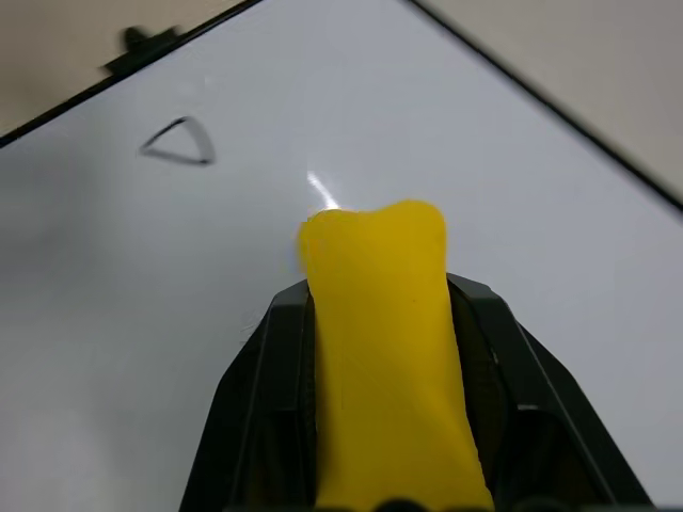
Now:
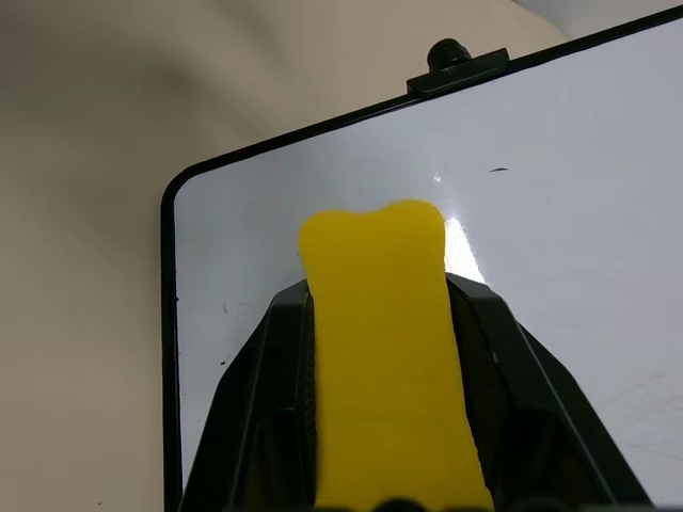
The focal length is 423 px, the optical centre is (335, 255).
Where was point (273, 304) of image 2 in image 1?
on the gripper
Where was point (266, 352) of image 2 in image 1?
on the gripper
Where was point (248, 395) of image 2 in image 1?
on the gripper
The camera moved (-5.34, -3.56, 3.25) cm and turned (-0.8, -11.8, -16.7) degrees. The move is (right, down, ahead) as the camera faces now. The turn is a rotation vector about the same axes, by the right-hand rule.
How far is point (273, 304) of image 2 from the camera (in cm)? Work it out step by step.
Match in image 1: it moves with the camera, so can't triangulate
Estimated depth ≈ 8.7 cm
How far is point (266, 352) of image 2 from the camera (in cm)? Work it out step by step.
Match in image 1: it moves with the camera, so can't triangulate
Estimated depth ≈ 7.3 cm
